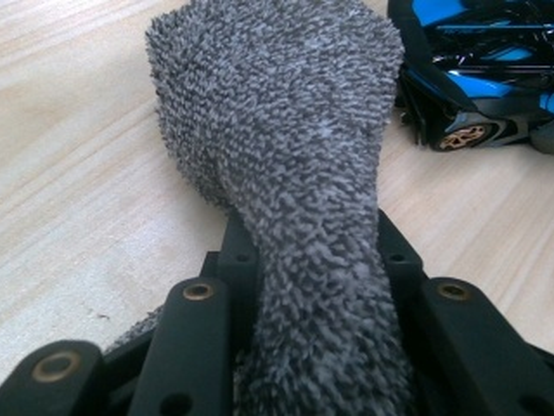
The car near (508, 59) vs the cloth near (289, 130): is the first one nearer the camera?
No.
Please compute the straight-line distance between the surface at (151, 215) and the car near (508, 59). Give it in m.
roughly 0.151 m
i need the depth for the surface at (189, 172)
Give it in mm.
About 98 mm from the camera.
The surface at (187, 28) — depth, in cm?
The surface at (187, 28) sits about 9.5 cm away.
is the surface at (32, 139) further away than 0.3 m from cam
No.
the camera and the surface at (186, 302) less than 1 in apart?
No.
